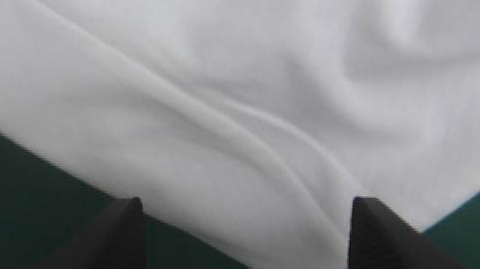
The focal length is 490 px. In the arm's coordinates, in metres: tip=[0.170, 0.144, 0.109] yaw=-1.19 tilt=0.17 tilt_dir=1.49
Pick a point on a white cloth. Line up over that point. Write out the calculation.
White cloth: at (249, 57)
Where the gripper would land: (256, 183)
Gap right in the image ≈ -0.004 m
Gap up in the image ≈ 0.039 m
Image right, in the arm's axes = (cos(yaw), sin(yaw)) = (cos(-1.19), sin(-1.19)) = (0.372, -0.928)
Image up, in the arm's axes = (-sin(yaw), cos(yaw)) = (0.928, 0.372)
Move = gap right × image right + gap up × image up = -0.004 × (0.372, -0.928) + 0.039 × (0.928, 0.372) = (0.035, 0.018) m
New position = tip + move = (0.170, 0.144) + (0.035, 0.018) = (0.205, 0.162) m
Distance to move = √(0.035² + 0.018²) = 0.039 m
Lined up before moving (within 0.02 m)? 0.039 ≥ 0.02, so no
